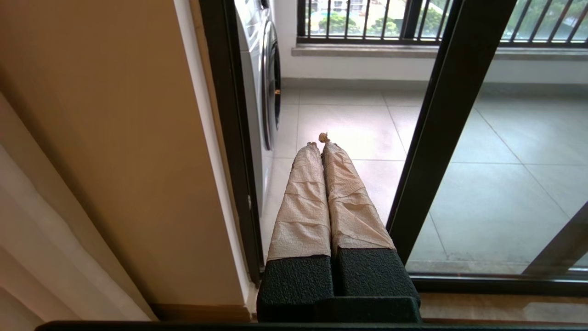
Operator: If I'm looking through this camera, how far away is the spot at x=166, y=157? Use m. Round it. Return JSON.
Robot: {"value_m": 0.55}
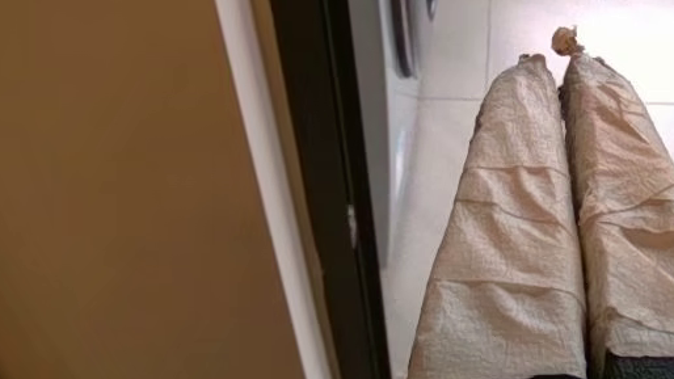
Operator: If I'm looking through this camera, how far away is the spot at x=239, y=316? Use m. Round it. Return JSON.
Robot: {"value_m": 0.72}
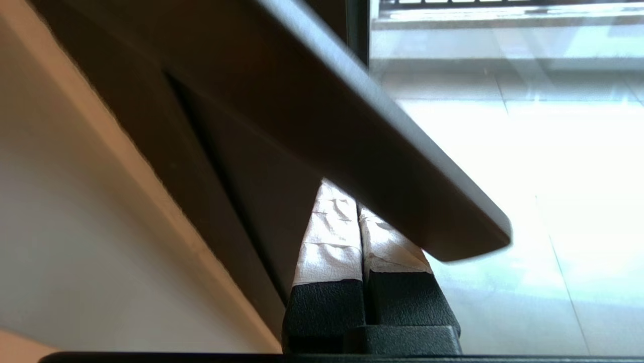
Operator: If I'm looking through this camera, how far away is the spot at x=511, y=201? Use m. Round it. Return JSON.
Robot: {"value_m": 1.29}
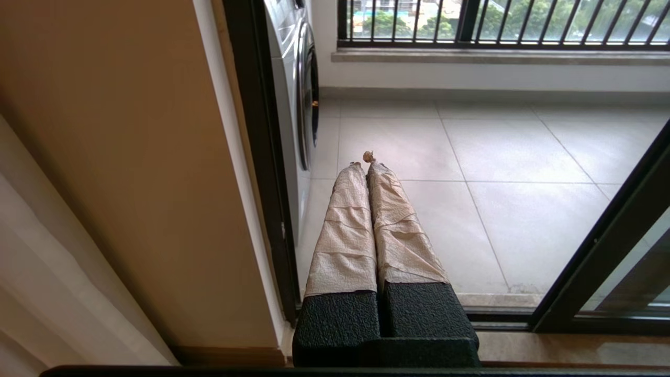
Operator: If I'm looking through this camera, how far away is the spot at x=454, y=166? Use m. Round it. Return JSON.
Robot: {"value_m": 1.74}
